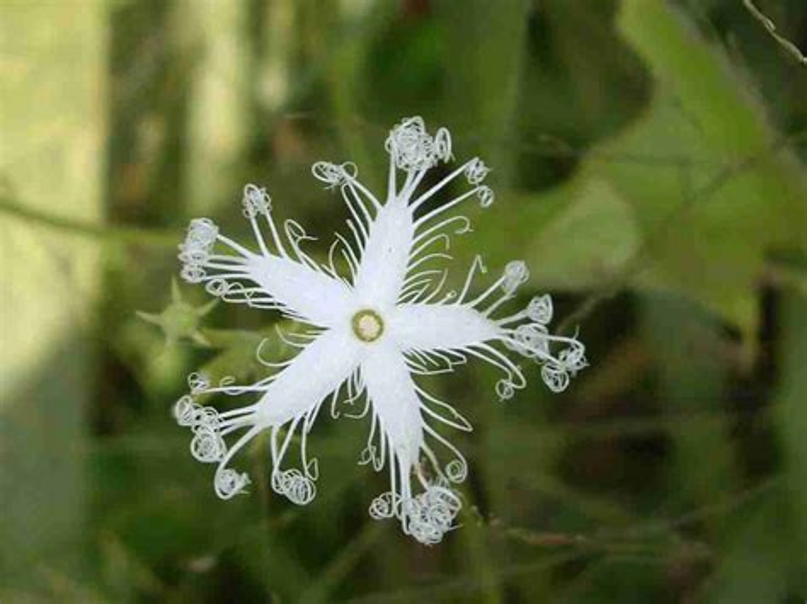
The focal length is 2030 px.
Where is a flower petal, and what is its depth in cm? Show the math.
Pixel: (394, 402)
Edges: (377, 346), (414, 463)
Apparent span = √((414 - 377)² + (463 - 346)²) = 123 px
Physical span ≈ 1.3 cm
Distance = focal length × physical span / apparent span = 2030 × 1.3 / 123 = 21.5 cm
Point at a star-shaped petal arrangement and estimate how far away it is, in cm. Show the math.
Pixel: (368, 332)
Edges: (297, 502), (450, 138)
Apparent span = √((450 - 297)² + (502 - 138)²) = 395 px
Physical span ≈ 4.1 cm
Distance = focal length × physical span / apparent span = 2030 × 4.1 / 395 = 21.1 cm
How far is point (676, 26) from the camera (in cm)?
25.5
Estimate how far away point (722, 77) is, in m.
0.256
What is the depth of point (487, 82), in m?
0.266
